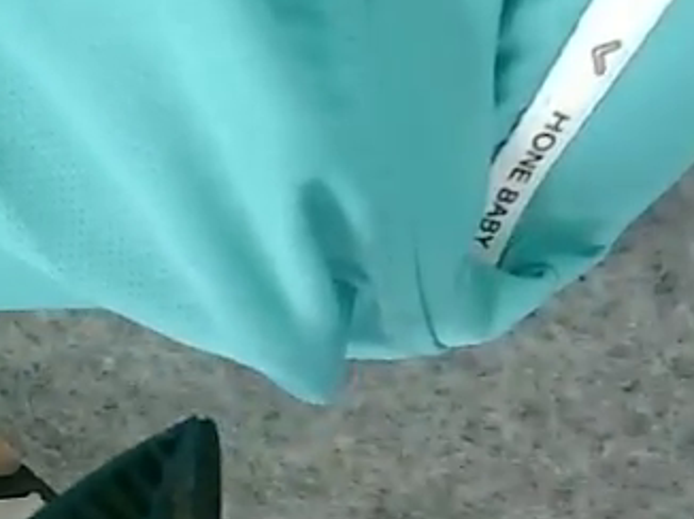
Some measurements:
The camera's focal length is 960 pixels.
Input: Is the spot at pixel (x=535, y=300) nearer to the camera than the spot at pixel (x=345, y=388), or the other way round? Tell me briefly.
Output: Should be the spot at pixel (x=535, y=300).
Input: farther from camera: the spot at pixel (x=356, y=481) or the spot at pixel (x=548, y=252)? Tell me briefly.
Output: The spot at pixel (x=356, y=481) is deeper.
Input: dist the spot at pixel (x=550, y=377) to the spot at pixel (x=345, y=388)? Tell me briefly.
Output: ~4.0 cm
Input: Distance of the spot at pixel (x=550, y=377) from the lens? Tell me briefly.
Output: Roughly 18.2 cm.
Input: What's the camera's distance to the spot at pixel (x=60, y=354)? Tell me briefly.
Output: That's 20.3 cm.
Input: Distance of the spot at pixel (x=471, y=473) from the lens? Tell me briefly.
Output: Looks like 20.0 cm.
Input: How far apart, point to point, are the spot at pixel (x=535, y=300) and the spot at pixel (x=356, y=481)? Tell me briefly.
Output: ~7.2 cm
